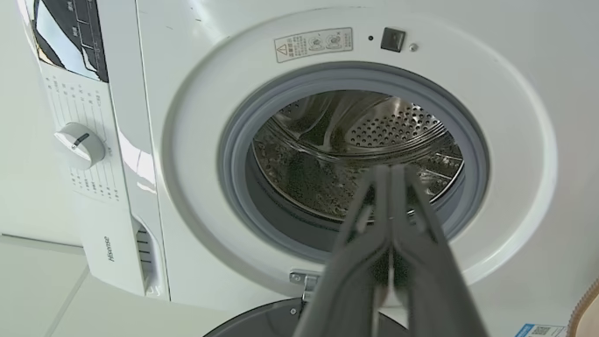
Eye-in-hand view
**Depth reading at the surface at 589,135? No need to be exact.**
Roughly 0.43 m

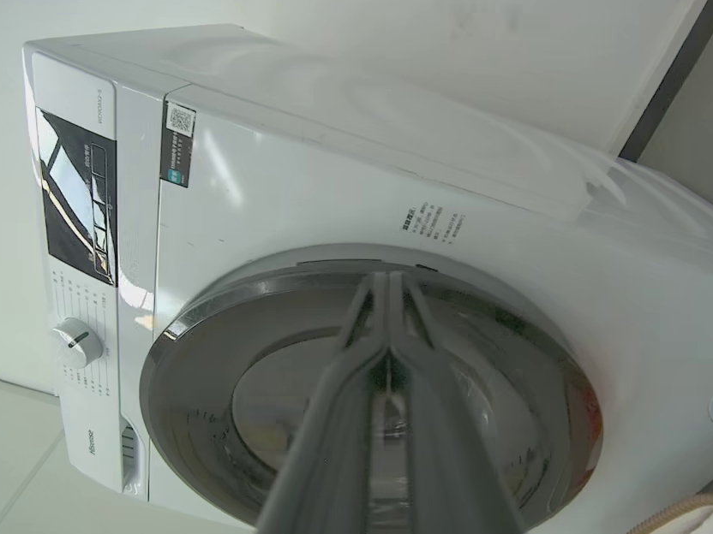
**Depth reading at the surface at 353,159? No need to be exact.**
Roughly 0.33 m

